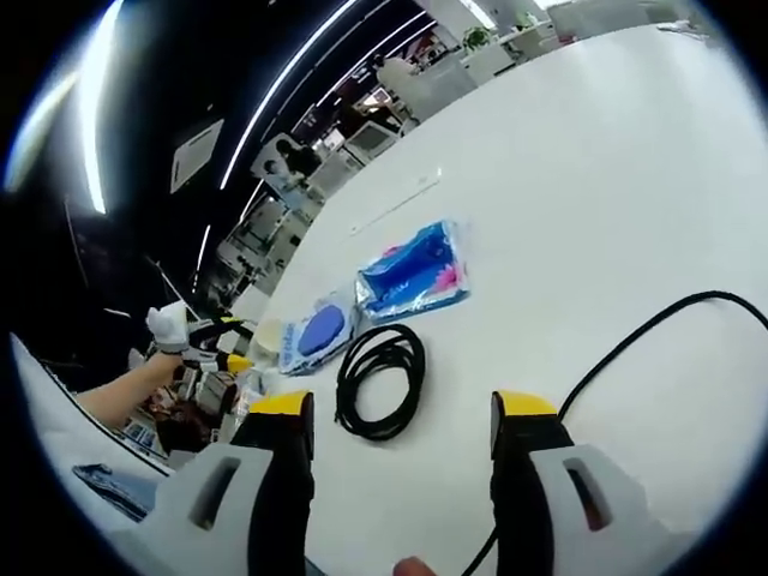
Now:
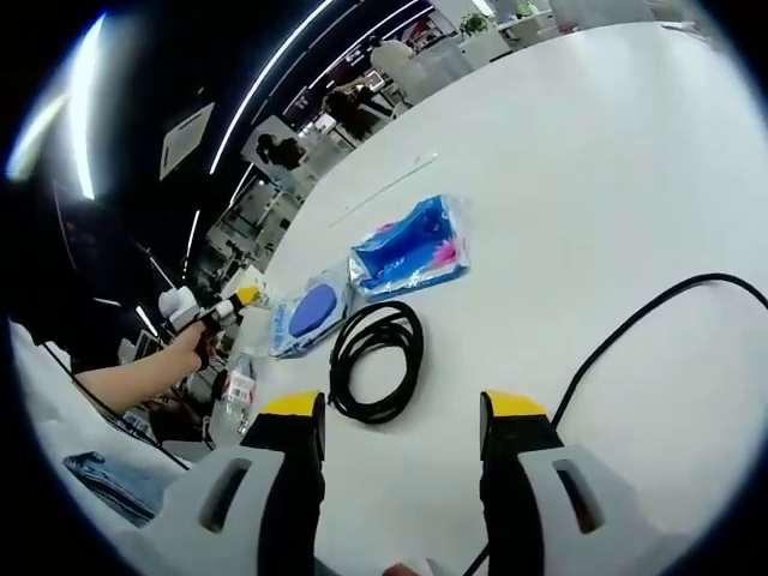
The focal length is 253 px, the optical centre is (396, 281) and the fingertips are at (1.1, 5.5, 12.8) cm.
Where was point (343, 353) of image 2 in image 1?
[350, 373]
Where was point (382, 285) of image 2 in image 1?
[387, 308]
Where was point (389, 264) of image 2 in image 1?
[394, 287]
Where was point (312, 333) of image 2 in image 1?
[321, 352]
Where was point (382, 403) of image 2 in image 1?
[385, 421]
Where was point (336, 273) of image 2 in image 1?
[343, 294]
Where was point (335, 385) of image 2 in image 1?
[341, 403]
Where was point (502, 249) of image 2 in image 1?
[501, 272]
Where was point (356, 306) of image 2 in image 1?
[362, 328]
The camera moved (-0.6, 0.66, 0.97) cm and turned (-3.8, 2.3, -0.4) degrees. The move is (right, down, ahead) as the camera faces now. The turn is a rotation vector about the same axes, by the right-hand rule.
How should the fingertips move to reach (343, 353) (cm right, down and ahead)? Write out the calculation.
Match in image 1: (350, 373)
Lens distortion: small
Without the rotation = (350, 373) rotated by (3.8, -2.3, 0.4) degrees = (340, 355)
Shift in x = 340 - 343 = -3 px, too small to triangulate
Depth ≈ 24.2 cm
Right of the camera ≈ -5.2 cm
Down from the camera ≈ 7.2 cm
From the fingertips = (right, down, depth) - fingertips = (-5.2, 7.2, 24.2) - (1.1, 5.5, 12.8) = (-6.3, 1.7, 11.4) cm
Is that point where the fingertips would close? no
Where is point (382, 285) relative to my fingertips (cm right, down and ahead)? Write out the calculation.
Match in image 1: (387, 308)
Lens distortion: small
Without the rotation = (387, 308) rotated by (3.8, -2.3, 0.4) degrees = (377, 291)
Shift in y = 291 - 285 = 6 px, too small to triangulate
Depth ≈ 27.3 cm
Right of the camera = (x - centre x) * depth / focal length = (382 - 396) * 27.3 / 253 = -1.5 cm
Down from the camera = (y - centre y) * depth / focal length = (285 - 281) * 27.3 / 253 = 0.4 cm
From the fingertips = (right, down, depth) - fingertips = (-1.5, 0.4, 27.3) - (1.1, 5.5, 12.8) = (-2.6, -5.1, 14.5) cm
Is that point where the fingertips would close? no
